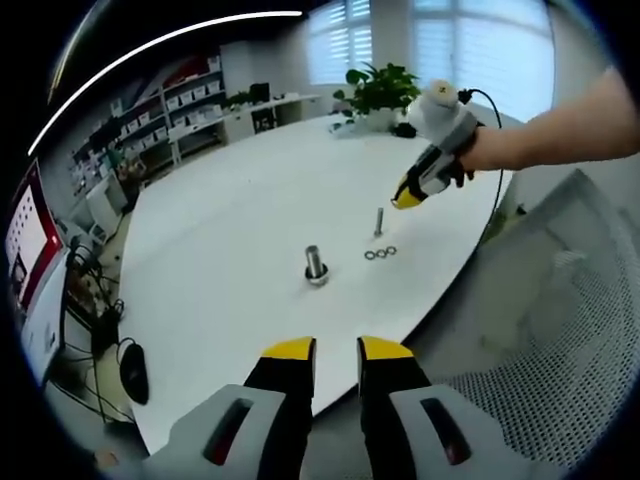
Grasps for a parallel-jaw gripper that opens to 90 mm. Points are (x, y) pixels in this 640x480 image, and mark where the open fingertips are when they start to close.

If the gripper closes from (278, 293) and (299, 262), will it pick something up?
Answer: No

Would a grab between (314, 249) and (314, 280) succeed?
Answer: Yes

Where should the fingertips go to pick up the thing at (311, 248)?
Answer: [[302, 264], [326, 261]]

